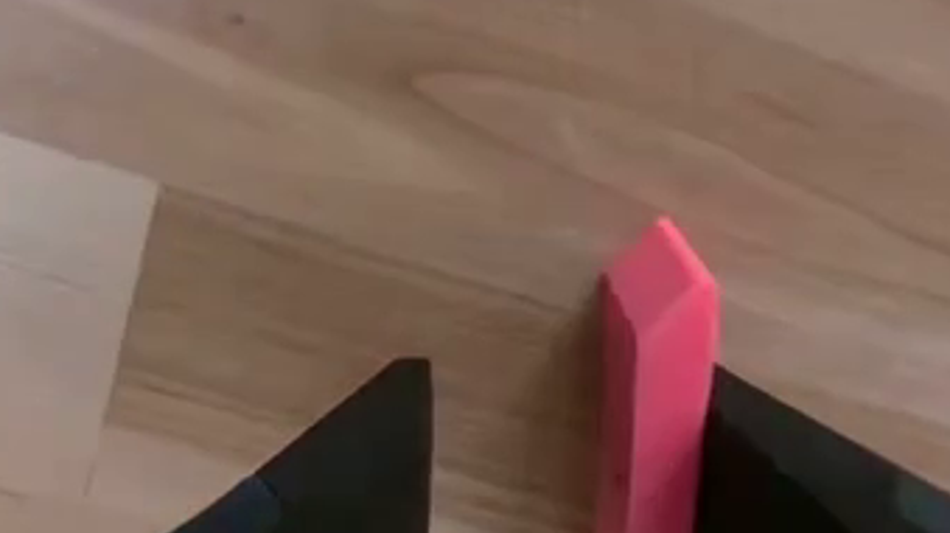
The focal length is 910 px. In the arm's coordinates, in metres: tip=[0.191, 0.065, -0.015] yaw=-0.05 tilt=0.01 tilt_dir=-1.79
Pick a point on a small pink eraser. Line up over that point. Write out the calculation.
Small pink eraser: pixel (659, 281)
Spot straight below the gripper: (563, 393)
Error right in the picture ≈ 0.009 m
Error up in the picture ≈ 0.019 m
Picture right, in the arm's axes = (cos(yaw), sin(yaw)) = (cos(-0.05), sin(-0.05)) = (0.999, -0.050)
Picture up, in the arm's axes = (-sin(yaw), cos(yaw)) = (0.050, 0.999)
Move = error right × picture right + error up × picture up = 0.009 × (0.999, -0.050) + 0.019 × (0.050, 0.999) = (0.010, 0.019) m
New position = tip + move = (0.191, 0.065) + (0.010, 0.019) = (0.201, 0.084) m
Length of the move = √(0.010² + 0.019²) = 0.021 m
Lined up before moving (within 0.02 m)? 0.021 ≥ 0.02, so no
